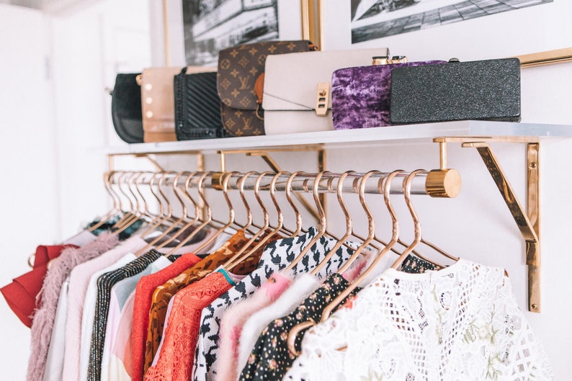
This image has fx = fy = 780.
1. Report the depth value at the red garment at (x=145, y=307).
1307 mm
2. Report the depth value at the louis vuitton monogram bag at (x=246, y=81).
1586 mm
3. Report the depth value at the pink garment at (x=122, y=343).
1360 mm
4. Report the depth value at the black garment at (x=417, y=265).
1263 mm
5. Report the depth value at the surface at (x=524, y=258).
1412 mm
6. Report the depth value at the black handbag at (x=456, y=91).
1169 mm
